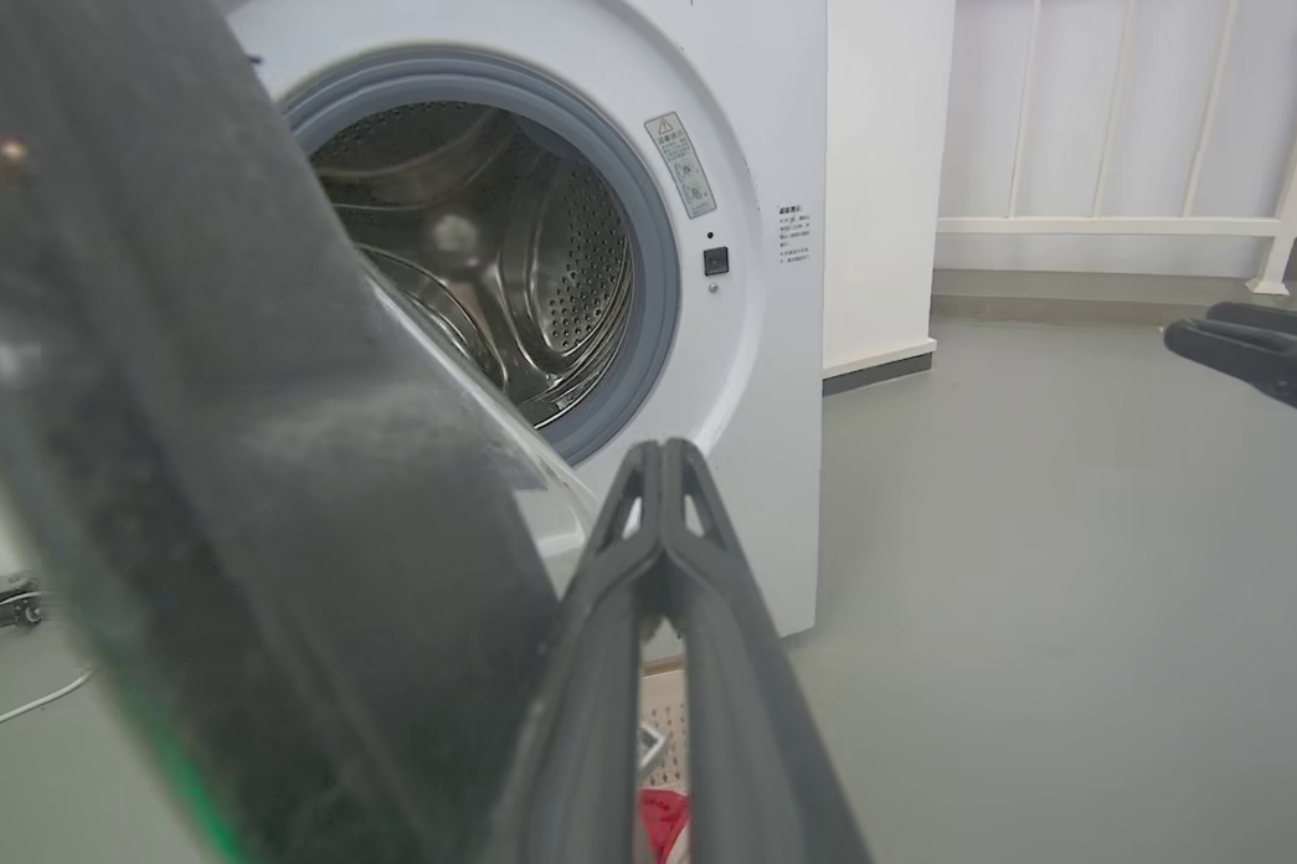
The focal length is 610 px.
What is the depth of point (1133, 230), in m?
1.570
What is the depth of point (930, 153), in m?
1.184
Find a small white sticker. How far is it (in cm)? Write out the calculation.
Position in the image: (668, 133)
Opposite edges: (660, 117), (706, 212)
Span in pixels = √((706 − 660)² + (212 − 117)²) = 106 px
True span ≈ 8.0 cm
Distance from the camera = focal length × true span / span in pixels = 610 × 8.0 / 106 = 46.0 cm
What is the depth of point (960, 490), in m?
0.989
